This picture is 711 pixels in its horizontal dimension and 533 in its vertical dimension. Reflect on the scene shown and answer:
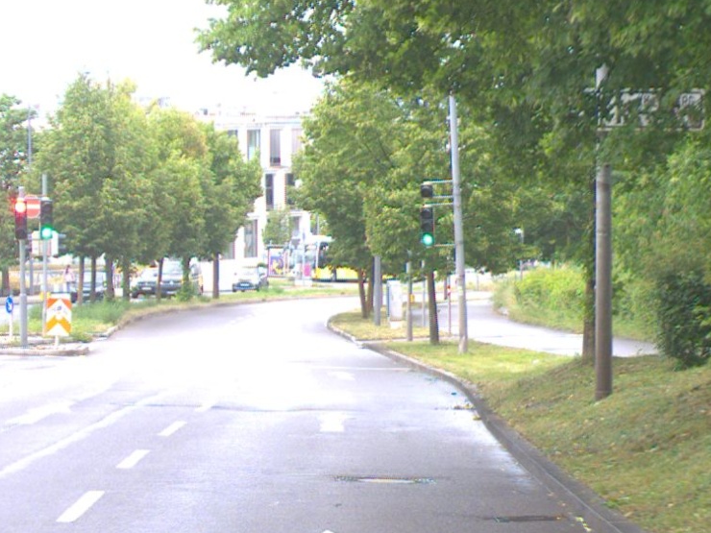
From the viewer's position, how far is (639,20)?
22.9 m

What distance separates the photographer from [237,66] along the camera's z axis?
38.7 metres

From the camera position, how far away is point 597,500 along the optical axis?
2259cm

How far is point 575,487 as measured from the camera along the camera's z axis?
2478cm

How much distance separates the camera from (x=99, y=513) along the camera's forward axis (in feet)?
72.7
